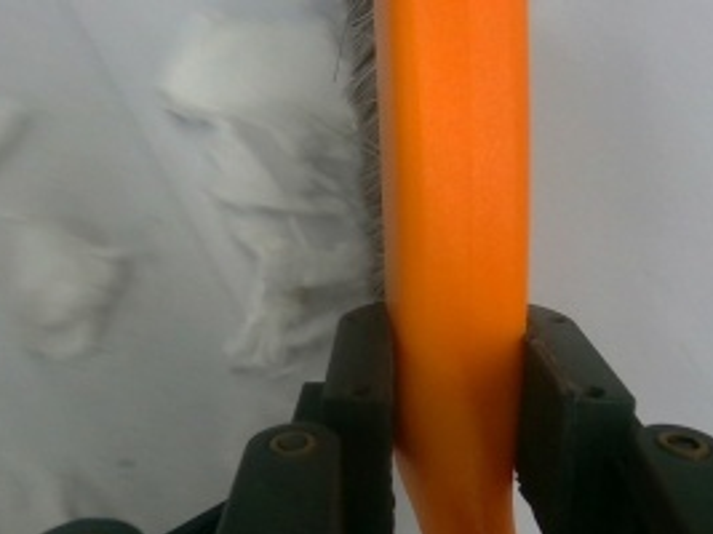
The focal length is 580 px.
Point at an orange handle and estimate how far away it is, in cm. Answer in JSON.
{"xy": [449, 41], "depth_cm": 8.3}
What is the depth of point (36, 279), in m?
0.16
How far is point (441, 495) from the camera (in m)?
0.09
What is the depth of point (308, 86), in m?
0.17
